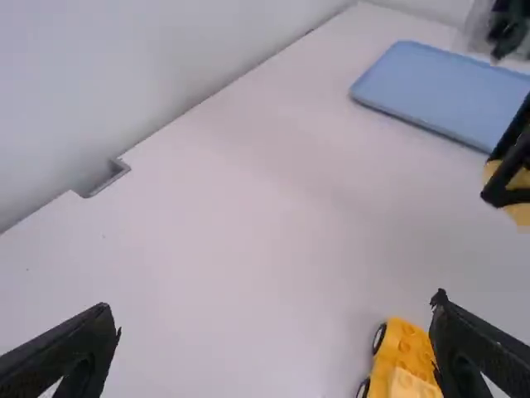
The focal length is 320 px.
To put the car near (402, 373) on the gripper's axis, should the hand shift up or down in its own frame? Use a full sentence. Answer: For pointing at the car near (402, 373), the required vertical shift in gripper coordinates is down.
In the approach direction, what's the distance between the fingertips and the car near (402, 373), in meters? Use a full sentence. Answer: Only counting the approach direction, the car near (402, 373) is forward of the fingertip plane by 0.084 m.
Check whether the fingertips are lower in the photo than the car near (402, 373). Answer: No.
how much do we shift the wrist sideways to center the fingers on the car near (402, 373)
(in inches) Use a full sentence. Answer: The side-to-side move that centers the gripper on the car near (402, 373) is 3.7 in to the right.
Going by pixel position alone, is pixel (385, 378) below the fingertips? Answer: Yes.
